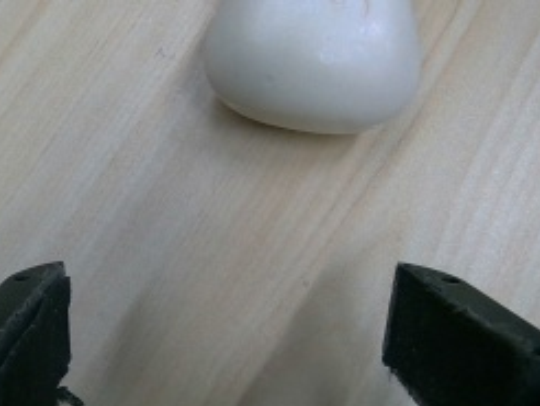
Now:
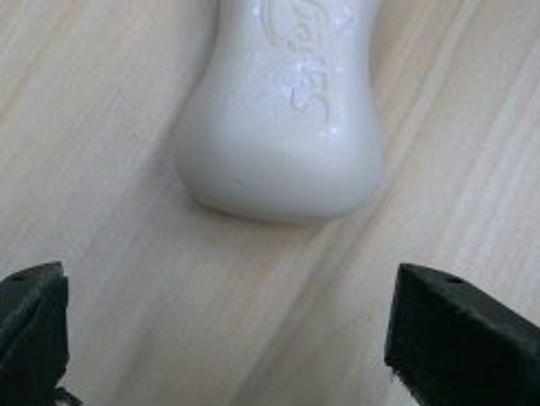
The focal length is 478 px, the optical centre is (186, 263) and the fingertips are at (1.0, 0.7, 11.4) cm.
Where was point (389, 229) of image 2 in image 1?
[420, 151]
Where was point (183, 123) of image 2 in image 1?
[213, 31]
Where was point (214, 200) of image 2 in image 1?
[243, 104]
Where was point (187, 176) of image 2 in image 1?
[217, 77]
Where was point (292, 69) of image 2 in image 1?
out of view
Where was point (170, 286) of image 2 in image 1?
[193, 201]
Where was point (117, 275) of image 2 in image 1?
[139, 189]
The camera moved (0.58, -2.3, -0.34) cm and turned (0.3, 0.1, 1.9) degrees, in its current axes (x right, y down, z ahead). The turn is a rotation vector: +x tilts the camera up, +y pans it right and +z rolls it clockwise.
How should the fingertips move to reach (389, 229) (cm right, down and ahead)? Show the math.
In image 1: (420, 151)
Lens distortion: small
Corrected for the turn = (420, 151) rotated by (-0.3, -0.1, -1.9) degrees = (415, 146)
Parallax in y = 146 - 229 = -83 px
Pixels from centre = 146 - 263 = -117 px
Depth = (focal length * move down - pixels from centre * move ahead) / parallax = (478 * (-2.3) - (-117) * (-0.34)) / (-83) = (-1099.4 - 39.78) / (-83) = -1139.18 / (-83) = 13.7 cm
Right of the camera = (x - centre x) * depth / focal length = (389 - 186) * 13.7 / 478 = 5.8 cm
Down from the camera = (y - centre y) * depth / focal length = (229 - 263) * 13.7 / 478 = -1.0 cm
Offset = (right, down, depth) - fingertips = (5.8, -1.0, 13.7) - (1.0, 0.7, 11.4) = (4.8, -1.7, 2.3) cm
Between the fingers? no
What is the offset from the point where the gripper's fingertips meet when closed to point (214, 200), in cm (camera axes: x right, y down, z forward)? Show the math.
In image 1: (243, 104)
Lens distortion: small
Corrected for the turn = (243, 104) rotated by (-0.3, -0.1, -1.9) degrees = (237, 105)
Parallax in y = 105 - 200 = -95 px
Pixels from centre = 105 - 263 = -158 px
Depth = (focal length * move down - pixels from centre * move ahead) / parallax = (478 * (-2.3) - (-158) * (-0.34)) / (-95) = (-1099.4 - 53.72) / (-95) = -1153.12 / (-95) = 12.1 cm
Right of the camera = (x - centre x) * depth / focal length = (214 - 186) * 12.1 / 478 = 0.7 cm
Down from the camera = (y - centre y) * depth / focal length = (200 - 263) * 12.1 / 478 = -1.6 cm
Offset = (right, down, depth) - fingertips = (0.7, -1.6, 12.1) - (1.0, 0.7, 11.4) = (-0.3, -2.3, 0.7) cm
Between the fingers? no
